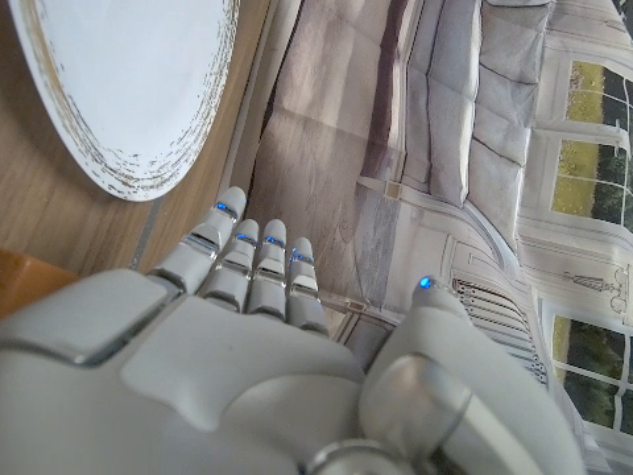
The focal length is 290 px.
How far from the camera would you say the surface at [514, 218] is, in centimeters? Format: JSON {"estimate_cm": 61.5}
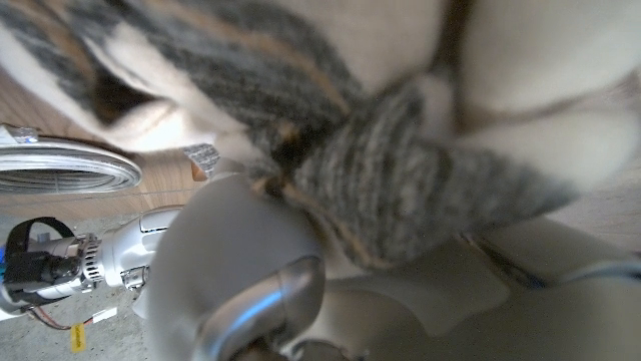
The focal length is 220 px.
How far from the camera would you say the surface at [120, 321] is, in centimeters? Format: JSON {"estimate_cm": 60.4}
